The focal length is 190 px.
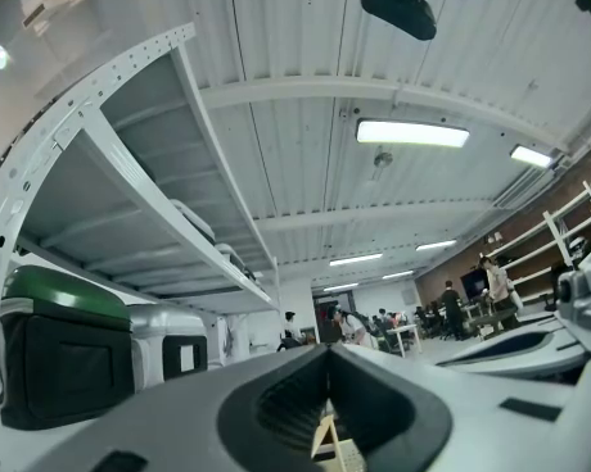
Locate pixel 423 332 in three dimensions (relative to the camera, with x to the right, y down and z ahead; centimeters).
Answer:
(346.1, 268.5, 420.0)

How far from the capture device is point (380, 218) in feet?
10.747

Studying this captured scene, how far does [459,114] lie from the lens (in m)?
1.465

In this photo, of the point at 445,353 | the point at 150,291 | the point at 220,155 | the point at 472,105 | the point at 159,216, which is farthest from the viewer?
the point at 445,353

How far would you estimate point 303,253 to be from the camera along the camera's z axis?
14.036ft

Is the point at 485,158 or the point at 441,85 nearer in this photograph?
the point at 441,85

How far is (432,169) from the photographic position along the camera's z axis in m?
2.255

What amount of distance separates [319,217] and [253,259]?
152.6 centimetres

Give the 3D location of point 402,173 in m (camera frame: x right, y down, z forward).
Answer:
(1.427, -0.880, 2.325)

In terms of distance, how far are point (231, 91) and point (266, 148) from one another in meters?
0.705

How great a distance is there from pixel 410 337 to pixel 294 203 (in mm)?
4514

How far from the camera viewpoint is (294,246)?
3.932m

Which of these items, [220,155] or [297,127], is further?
[297,127]

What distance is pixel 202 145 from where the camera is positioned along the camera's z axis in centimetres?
69.8

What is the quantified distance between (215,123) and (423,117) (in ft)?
6.603

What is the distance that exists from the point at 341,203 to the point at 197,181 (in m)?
2.293

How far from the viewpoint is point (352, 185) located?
98.38 inches

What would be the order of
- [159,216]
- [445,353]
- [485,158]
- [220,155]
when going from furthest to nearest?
1. [445,353]
2. [485,158]
3. [220,155]
4. [159,216]

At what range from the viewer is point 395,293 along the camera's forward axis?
4.714 metres

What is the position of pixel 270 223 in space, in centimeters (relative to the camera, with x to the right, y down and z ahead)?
(-37.7, -18.4, 293.1)

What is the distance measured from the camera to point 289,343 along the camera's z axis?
113.2cm

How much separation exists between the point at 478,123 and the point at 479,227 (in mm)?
3536

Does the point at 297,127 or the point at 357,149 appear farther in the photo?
the point at 357,149
